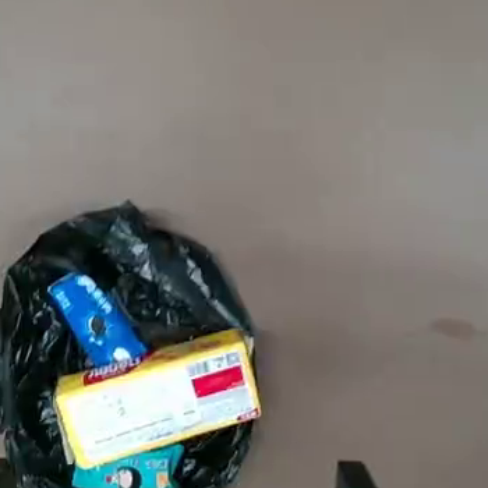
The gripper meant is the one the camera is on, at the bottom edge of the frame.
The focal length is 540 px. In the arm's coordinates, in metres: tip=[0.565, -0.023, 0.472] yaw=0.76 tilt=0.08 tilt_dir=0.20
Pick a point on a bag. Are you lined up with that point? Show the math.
Bag: at (168, 282)
Spot straight below the gripper: (180, 276)
Gap right in the picture ≈ -0.012 m
Gap up in the picture ≈ -0.004 m
Picture right, in the arm's axes = (cos(yaw), sin(yaw)) = (cos(0.76), sin(0.76)) = (0.725, 0.689)
Picture up, in the arm's axes = (-sin(yaw), cos(yaw)) = (-0.689, 0.725)
Move = gap right × picture right + gap up × picture up = -0.012 × (0.725, 0.689) + (-0.004) × (-0.689, 0.725) = (-0.006, -0.011) m
Goal = tip + move = (0.565, -0.023) + (-0.006, -0.011) = (0.559, -0.034) m
Length of the move = √((-0.006)² + (-0.011)²) = 0.013 m
Lined up (within 0.02 m)? 0.013 < 0.02, so yes
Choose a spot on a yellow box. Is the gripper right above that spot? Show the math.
Yellow box: at (127, 407)
Spot straight below the gripper: (180, 276)
Gap right in the picture ≈ -0.056 m
Gap up in the picture ≈ -0.133 m
Picture right, in the arm's axes = (cos(yaw), sin(yaw)) = (cos(0.76), sin(0.76)) = (0.725, 0.689)
Picture up, in the arm's axes = (-sin(yaw), cos(yaw)) = (-0.689, 0.725)
Move = gap right × picture right + gap up × picture up = -0.056 × (0.725, 0.689) + (-0.133) × (-0.689, 0.725) = (0.051, -0.135) m
Goal = tip + move = (0.565, -0.023) + (0.051, -0.135) = (0.616, -0.158) m
Length of the move = √(0.051² + (-0.135)²) = 0.144 m
Lined up (within 0.02 m)? 0.144 ≥ 0.02, so no
